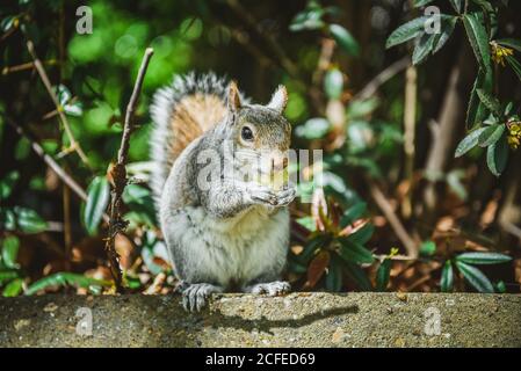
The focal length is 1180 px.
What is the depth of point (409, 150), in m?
1.408
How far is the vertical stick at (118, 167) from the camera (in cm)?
98.1
